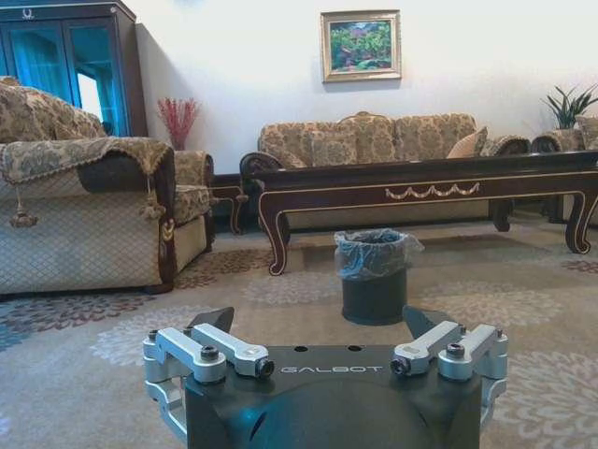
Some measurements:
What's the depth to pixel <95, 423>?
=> Around 0.77 metres.
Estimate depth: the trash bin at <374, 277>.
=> 1.16 metres, roughly.
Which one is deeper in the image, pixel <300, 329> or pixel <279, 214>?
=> Looks like pixel <279, 214>.
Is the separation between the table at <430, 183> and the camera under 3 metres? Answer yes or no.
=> yes
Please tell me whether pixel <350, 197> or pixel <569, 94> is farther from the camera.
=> Pixel <569, 94>, by depth.
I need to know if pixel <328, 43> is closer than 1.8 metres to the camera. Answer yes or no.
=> no
